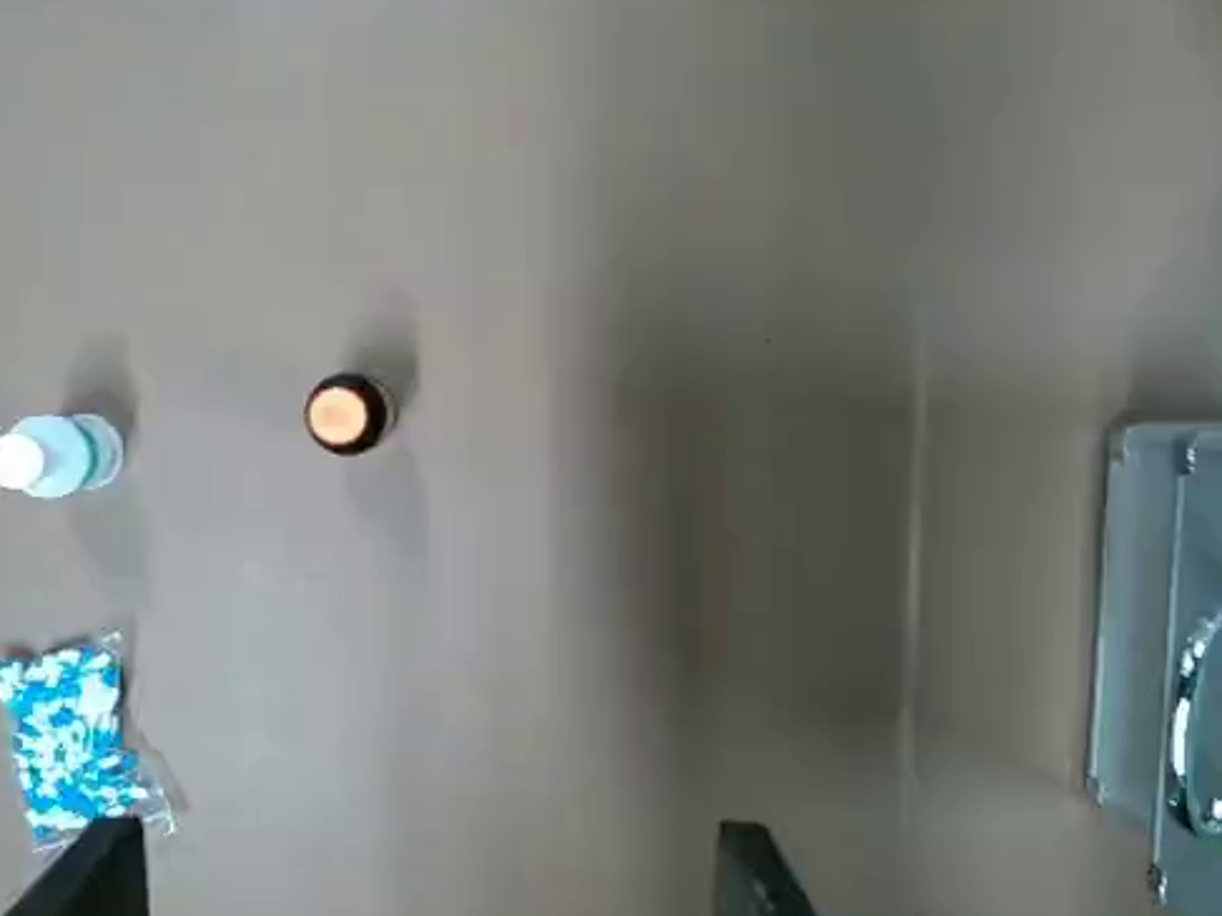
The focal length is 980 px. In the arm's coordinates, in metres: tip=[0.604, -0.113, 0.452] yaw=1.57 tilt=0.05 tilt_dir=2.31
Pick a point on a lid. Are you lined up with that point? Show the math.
Lid: pixel (13, 458)
Going straight down, the gripper lands at: (462, 532)
Offset right in the picture ≈ -0.231 m
Offset up in the picture ≈ 0.052 m
Picture right, in the arm's axes = (cos(yaw), sin(yaw)) = (cos(1.57), sin(1.57)) = (0.001, 1.000)
Picture up, in the arm's axes = (-sin(yaw), cos(yaw)) = (-1.000, 0.001)
Move = offset right × picture right + offset up × picture up = -0.231 × (0.001, 1.000) + 0.052 × (-1.000, 0.001) = (-0.052, -0.231) m
Target = tip + move = (0.604, -0.113) + (-0.052, -0.231) = (0.552, -0.344) m
Distance to move = √((-0.052)² + (-0.231)²) = 0.237 m
Lined up (within 0.02 m)? 0.237 ≥ 0.02, so no
